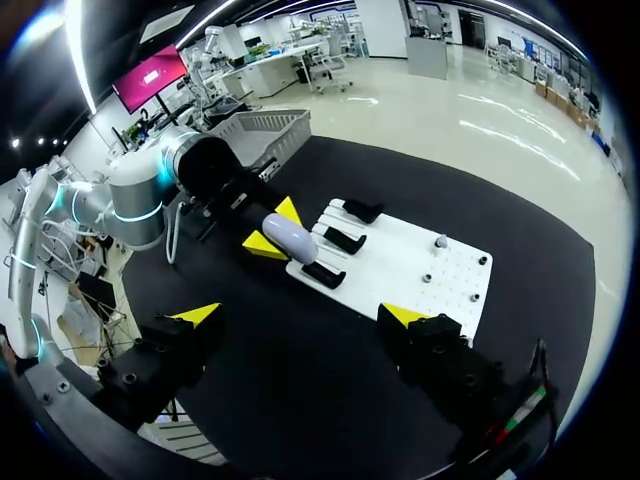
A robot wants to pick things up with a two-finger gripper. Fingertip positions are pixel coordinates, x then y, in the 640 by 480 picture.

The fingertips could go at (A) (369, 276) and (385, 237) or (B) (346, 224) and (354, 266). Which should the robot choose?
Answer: B

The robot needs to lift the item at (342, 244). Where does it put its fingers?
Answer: [[338, 256], [351, 233]]

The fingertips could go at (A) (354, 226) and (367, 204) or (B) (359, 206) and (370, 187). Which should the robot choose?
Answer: A

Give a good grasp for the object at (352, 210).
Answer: [[355, 230], [370, 201]]

